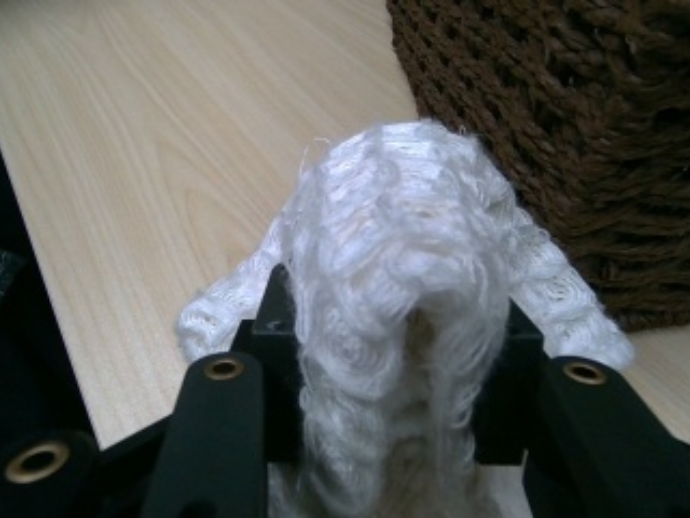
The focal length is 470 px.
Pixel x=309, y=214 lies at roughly 9 centimeters from the camera.
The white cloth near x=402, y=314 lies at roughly 7 centimeters from the camera.
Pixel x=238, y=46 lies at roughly 28 centimeters from the camera.
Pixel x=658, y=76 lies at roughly 9 centimeters from the camera.
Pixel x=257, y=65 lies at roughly 26 centimeters from the camera.
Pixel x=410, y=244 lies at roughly 7 centimeters from the camera.
